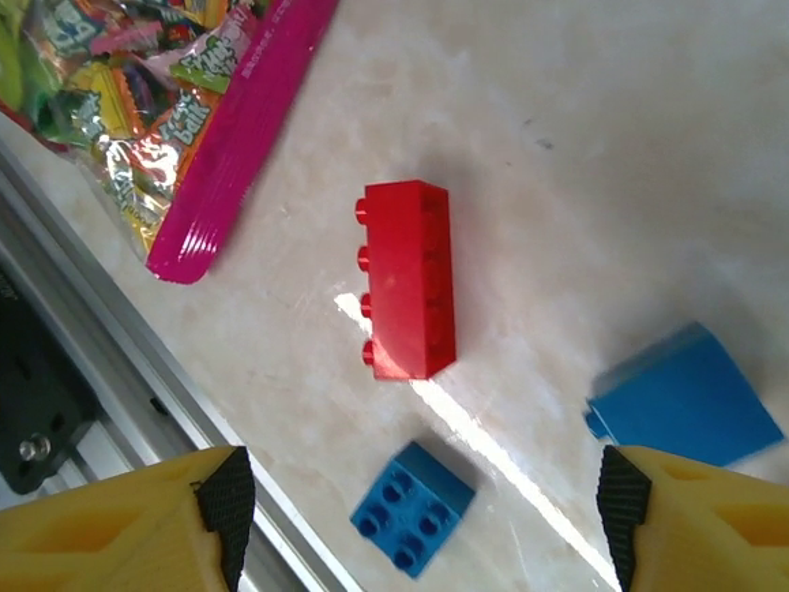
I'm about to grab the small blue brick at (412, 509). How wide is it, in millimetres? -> 31
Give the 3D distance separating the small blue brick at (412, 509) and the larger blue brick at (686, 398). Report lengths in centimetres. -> 9.8
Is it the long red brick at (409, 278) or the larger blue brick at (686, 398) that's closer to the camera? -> larger blue brick
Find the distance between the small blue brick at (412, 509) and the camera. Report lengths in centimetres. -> 18.4
